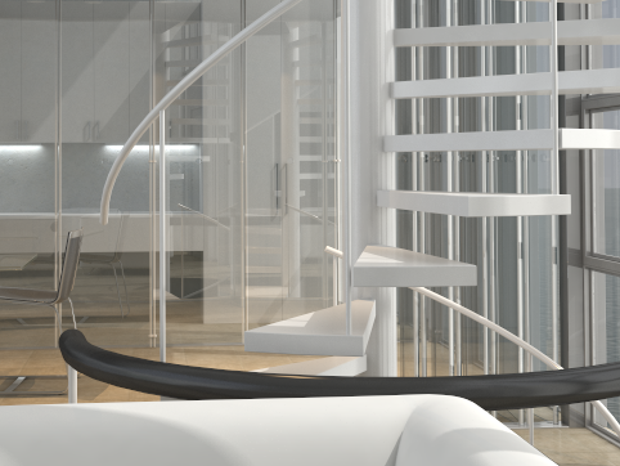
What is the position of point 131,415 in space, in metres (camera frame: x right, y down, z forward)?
(-0.42, 0.43, 2.74)

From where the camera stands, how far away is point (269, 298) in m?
8.30

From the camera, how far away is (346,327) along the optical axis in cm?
335

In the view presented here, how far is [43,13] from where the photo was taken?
313 inches

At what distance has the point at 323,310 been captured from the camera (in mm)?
3903

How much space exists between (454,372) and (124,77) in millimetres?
3543

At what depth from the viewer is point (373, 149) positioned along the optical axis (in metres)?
4.20

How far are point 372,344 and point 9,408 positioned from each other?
5.81 feet

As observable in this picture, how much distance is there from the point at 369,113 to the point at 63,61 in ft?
14.3

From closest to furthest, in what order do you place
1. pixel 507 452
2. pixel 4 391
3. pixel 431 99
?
pixel 507 452 → pixel 431 99 → pixel 4 391

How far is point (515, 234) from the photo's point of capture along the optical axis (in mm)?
5735

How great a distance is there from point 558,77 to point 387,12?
73 cm

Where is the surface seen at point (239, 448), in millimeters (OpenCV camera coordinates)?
(-165, 500, 2705)

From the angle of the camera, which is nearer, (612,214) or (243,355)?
(612,214)

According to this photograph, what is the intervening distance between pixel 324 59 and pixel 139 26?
1358 millimetres

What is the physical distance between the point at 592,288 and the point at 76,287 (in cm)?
388

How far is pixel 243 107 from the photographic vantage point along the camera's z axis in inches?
323

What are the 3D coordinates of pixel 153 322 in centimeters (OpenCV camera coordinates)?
(-111, 63, 815)

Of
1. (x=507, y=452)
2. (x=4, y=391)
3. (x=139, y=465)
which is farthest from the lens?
(x=4, y=391)

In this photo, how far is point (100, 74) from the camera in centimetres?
803

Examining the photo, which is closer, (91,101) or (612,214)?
(612,214)

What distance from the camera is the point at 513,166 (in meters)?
5.72

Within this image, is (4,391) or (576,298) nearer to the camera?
(576,298)
